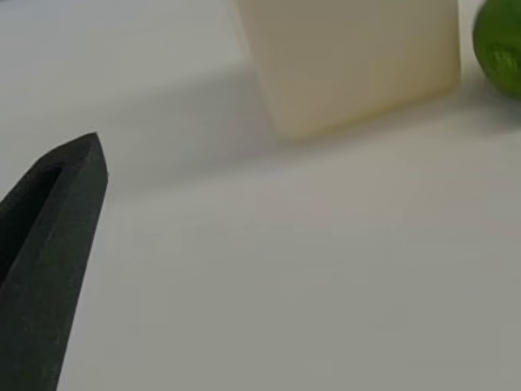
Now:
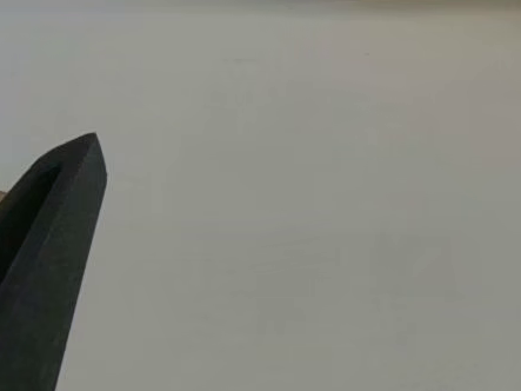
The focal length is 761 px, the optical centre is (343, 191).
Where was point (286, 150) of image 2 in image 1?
[265, 309]
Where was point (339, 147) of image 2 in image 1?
[307, 296]
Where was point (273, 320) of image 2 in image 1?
out of view
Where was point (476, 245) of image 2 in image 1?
[434, 363]
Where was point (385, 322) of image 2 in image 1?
out of view
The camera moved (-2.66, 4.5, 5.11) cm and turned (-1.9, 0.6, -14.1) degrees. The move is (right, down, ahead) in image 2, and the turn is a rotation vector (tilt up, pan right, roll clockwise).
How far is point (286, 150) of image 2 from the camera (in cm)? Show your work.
In image 1: (265, 309)
Lens distortion: small
Without the rotation = (265, 309) rotated by (1.9, -0.6, 14.1) degrees = (234, 260)
Disparity in y = 260 - 150 = 110 px
Pixels from centre = 260 - 191 = 69 px
Depth = (focal length × move down - pixels from centre × move ahead) / disparity = (761 × 4.5 - 69 × 5.11) / 110 = (3424.5 - 352.59) / 110 = 3071.91 / 110 = 27.9 cm
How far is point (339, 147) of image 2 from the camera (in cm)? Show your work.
In image 1: (307, 296)
Lens distortion: small
Without the rotation = (307, 296) rotated by (1.9, -0.6, 14.1) degrees = (278, 258)
Disparity in y = 258 - 147 = 111 px
Pixels from centre = 258 - 191 = 67 px
Depth = (focal length × move down - pixels from centre × move ahead) / disparity = (761 × 4.5 - 67 × 5.11) / 111 = (3424.5 - 342.37) / 111 = 3082.13 / 111 = 27.8 cm
